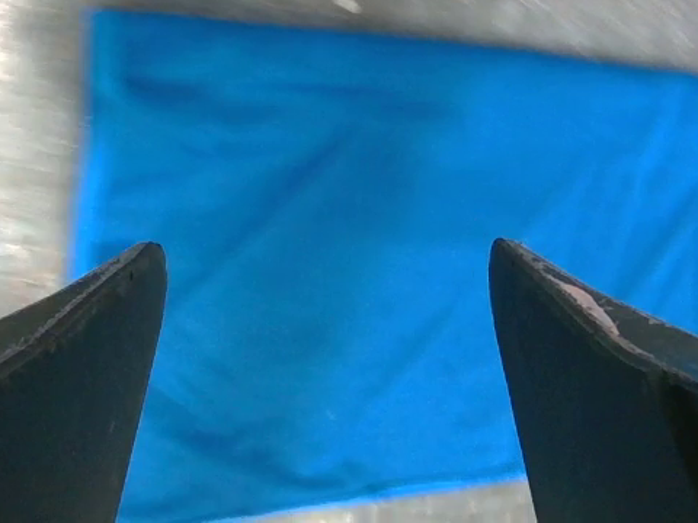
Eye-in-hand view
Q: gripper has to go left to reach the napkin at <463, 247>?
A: no
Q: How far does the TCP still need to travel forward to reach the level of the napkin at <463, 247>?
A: approximately 84 mm
